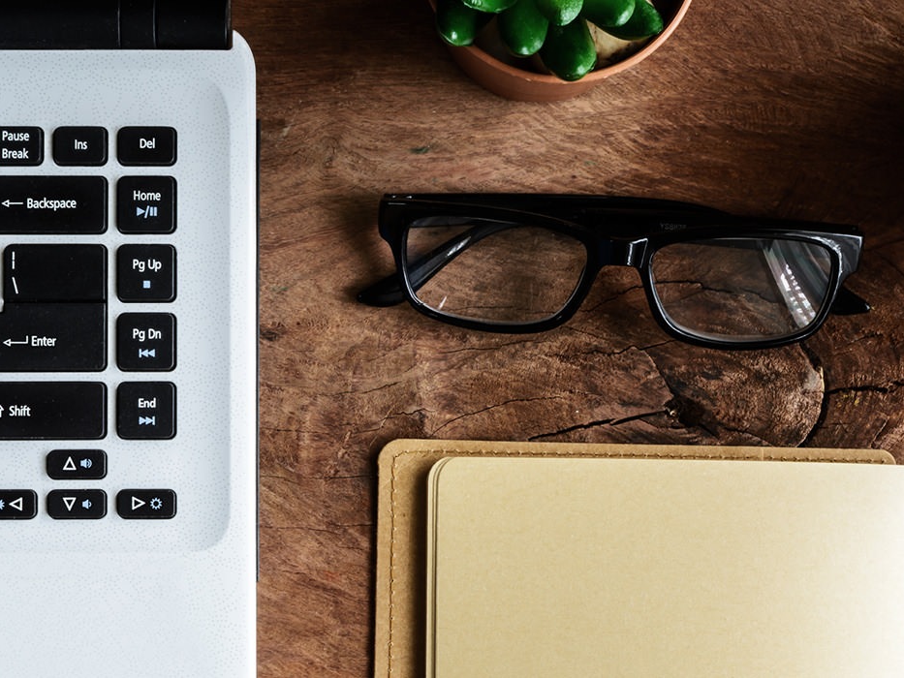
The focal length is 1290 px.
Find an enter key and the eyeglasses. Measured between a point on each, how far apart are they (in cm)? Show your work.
Enter key: pixel (30, 339), depth ≈ 32.5 cm
Eyeglasses: pixel (599, 232), depth ≈ 38.1 cm
Difference across the image ≈ 15.4 cm
Depth difference = 38.1 − 32.5 = 5.6 cm
Total distance = √(difference across the image² + depth difference²) = √(15.4² + 5.6²) = 16.4 cm
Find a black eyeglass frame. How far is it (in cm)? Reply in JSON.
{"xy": [602, 250], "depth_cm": 38.1}
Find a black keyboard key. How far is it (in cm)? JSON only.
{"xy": [9, 410], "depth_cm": 32.5}
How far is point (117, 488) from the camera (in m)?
0.327
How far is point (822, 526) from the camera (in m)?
0.385
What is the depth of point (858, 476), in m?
0.387
